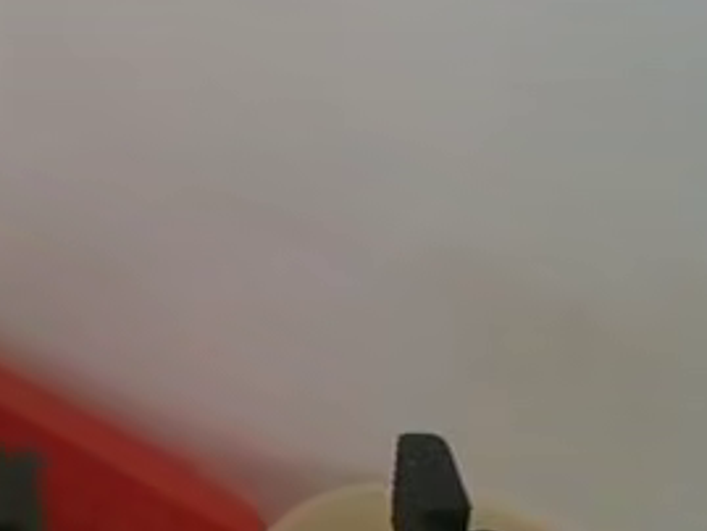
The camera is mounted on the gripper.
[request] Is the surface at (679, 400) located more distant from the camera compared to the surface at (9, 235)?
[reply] Nope.
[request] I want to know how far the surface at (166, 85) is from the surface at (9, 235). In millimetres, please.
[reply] 110mm.
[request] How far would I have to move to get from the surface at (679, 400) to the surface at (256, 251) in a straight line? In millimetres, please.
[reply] 134mm.
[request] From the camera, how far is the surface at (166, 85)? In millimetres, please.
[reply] 321mm.
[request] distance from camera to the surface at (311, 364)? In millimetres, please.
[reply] 359mm.
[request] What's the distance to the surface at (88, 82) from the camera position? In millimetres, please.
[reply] 333mm.
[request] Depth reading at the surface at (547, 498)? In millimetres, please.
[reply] 347mm.
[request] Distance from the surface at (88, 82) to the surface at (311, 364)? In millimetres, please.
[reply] 122mm.
